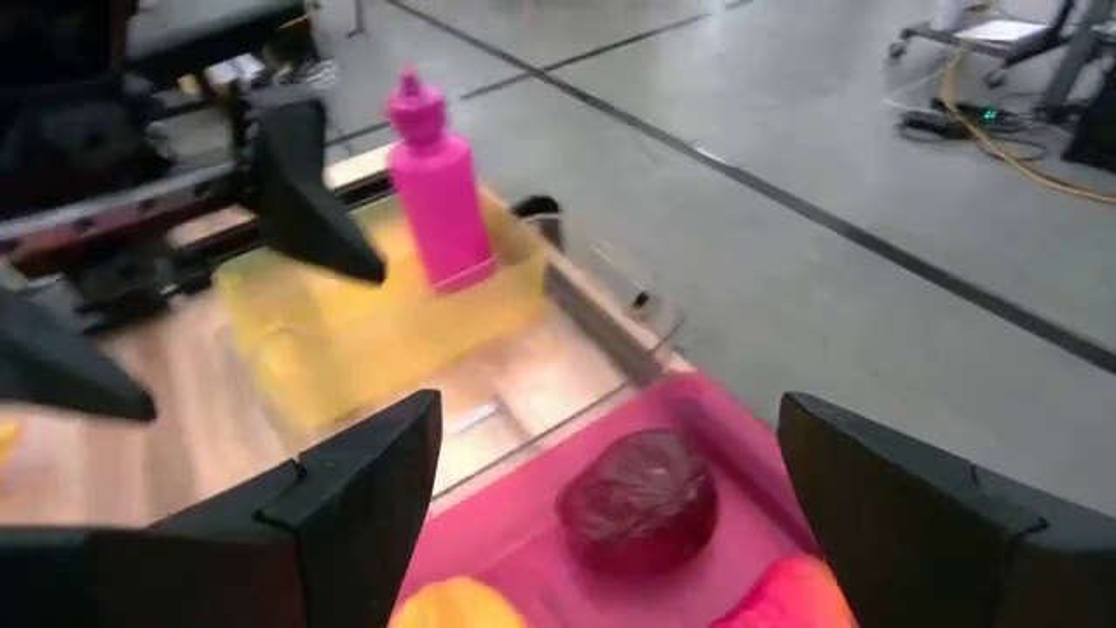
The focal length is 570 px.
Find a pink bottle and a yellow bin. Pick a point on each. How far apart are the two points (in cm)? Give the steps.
Pink bottle: pixel (431, 156), depth ≈ 47.1 cm
Yellow bin: pixel (339, 339), depth ≈ 42.3 cm
Offset across the image ≈ 16.1 cm
Depth offset = 47.1 - 42.3 = 4.8 cm
Straight-line distance = √(offset across the image² + depth offset²) = √(16.1² + 4.8²) = 16.8 cm
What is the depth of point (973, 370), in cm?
147.3
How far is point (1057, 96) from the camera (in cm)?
230.9
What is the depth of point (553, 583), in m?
0.344
